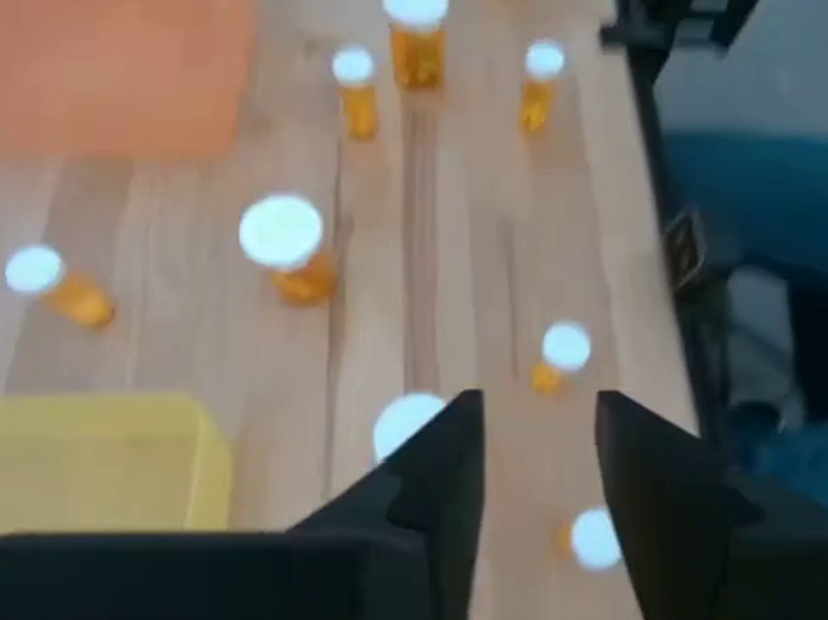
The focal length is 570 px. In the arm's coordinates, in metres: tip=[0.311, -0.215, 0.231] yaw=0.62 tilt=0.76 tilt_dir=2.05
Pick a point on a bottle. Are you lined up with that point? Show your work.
Bottle: pixel (39, 278)
Spot straight below the gripper: (460, 511)
Error right in the image ≈ -0.226 m
Error up in the image ≈ 0.110 m
Image right, in the arm's axes = (cos(yaw), sin(yaw)) = (cos(0.62), sin(0.62)) = (0.814, 0.581)
Image up, in the arm's axes = (-sin(yaw), cos(yaw)) = (-0.581, 0.814)
Move = error right × image right + error up × image up = -0.226 × (0.814, 0.581) + 0.110 × (-0.581, 0.814) = (-0.248, -0.042) m
New position = tip + move = (0.311, -0.215) + (-0.248, -0.042) = (0.063, -0.257) m
Length of the move = √((-0.248)² + (-0.042)²) = 0.252 m
Lined up (within 0.02 m)? 0.252 ≥ 0.02, so no
